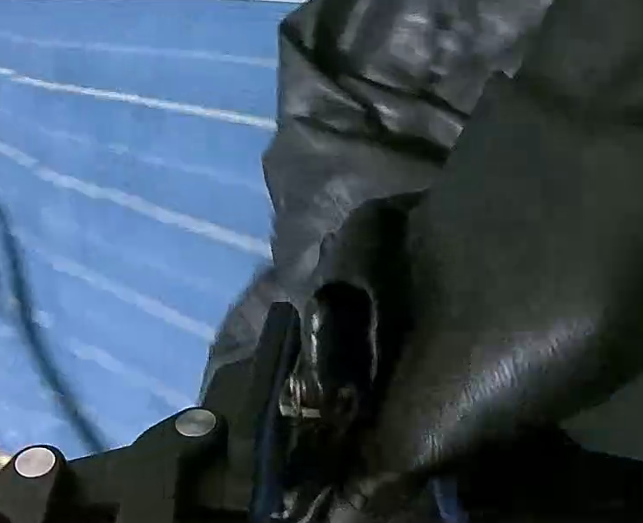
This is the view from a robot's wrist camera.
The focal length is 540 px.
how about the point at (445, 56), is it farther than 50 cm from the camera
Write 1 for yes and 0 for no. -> 0
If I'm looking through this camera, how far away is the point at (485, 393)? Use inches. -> Estimated at 2.9 in.
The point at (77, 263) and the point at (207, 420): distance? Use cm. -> roughly 39.6 cm
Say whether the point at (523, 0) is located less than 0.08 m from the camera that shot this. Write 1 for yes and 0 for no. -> 0
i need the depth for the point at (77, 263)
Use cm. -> Close to 42.8 cm.
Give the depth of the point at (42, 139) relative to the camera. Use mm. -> Its depth is about 412 mm.
